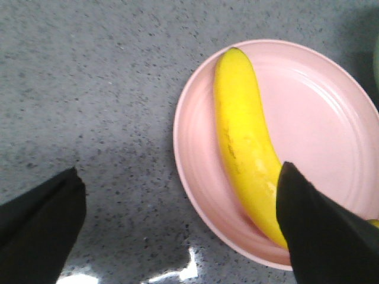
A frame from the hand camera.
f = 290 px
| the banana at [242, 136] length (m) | 0.151 |
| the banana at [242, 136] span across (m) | 0.040 |
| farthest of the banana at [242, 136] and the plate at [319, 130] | plate |
